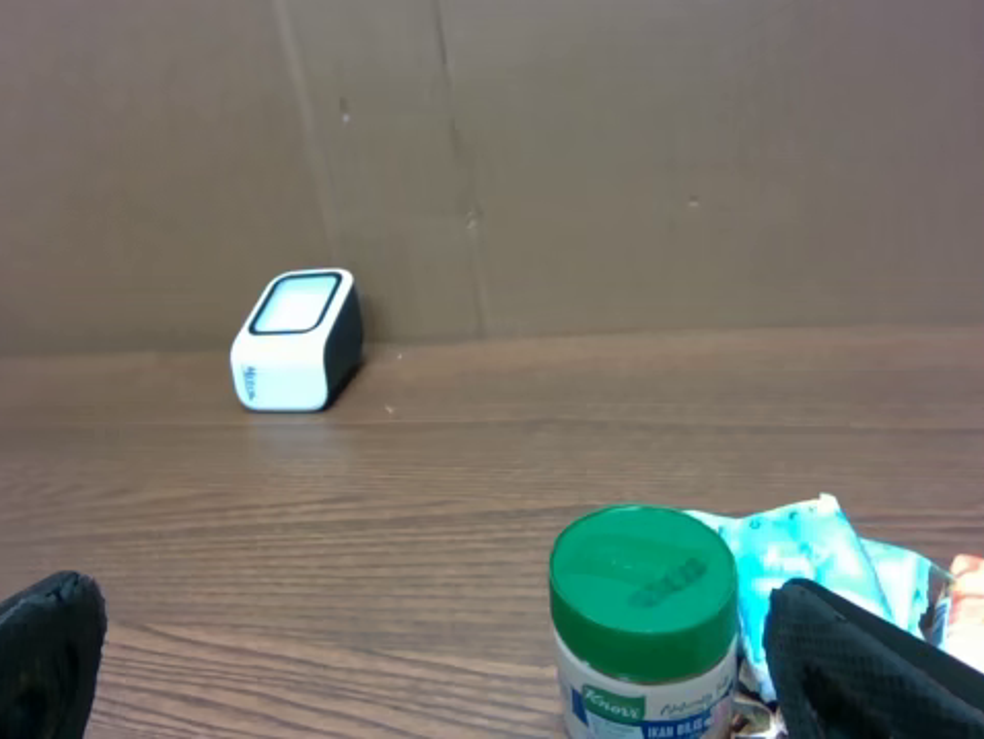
Find the true width of the green lid. (Unit: m) Digits only.
Answer:
0.062
camera to the green lid distance pls
(Unit: m) Digits only.
Answer:
0.231
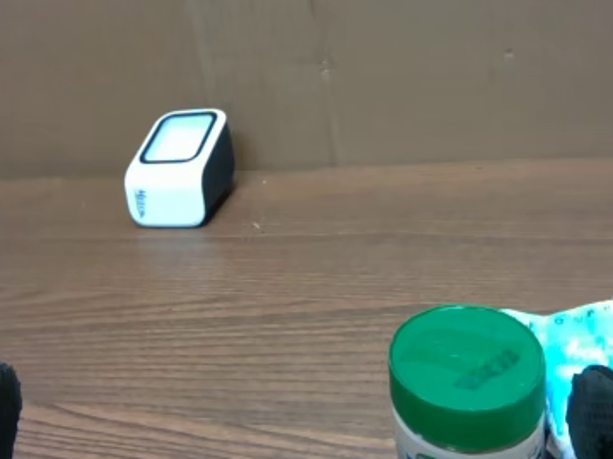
camera to the green lid distance pls
(Unit: m) Digits only.
Answer:
0.233
